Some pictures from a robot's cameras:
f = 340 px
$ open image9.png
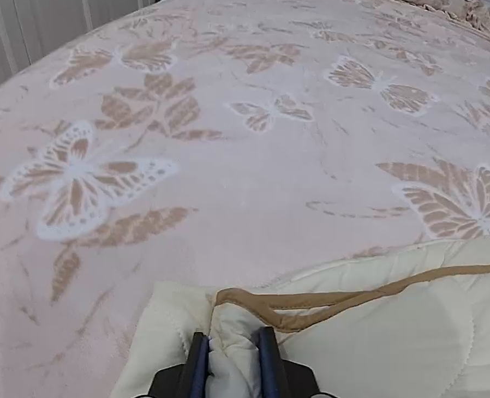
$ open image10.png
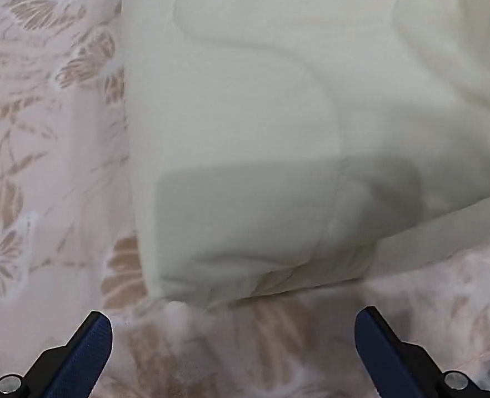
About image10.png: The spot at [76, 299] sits 16.4 centimetres from the camera.
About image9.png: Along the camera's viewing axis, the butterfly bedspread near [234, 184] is 19.8 centimetres out.
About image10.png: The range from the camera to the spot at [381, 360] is 9.1 centimetres.
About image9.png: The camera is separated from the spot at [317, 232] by 17.6 centimetres.
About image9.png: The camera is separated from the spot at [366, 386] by 10.5 centimetres.
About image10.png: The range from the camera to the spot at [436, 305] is 19.3 centimetres.
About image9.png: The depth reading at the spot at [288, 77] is 31.8 centimetres.
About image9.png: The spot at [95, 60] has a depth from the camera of 34.2 centimetres.
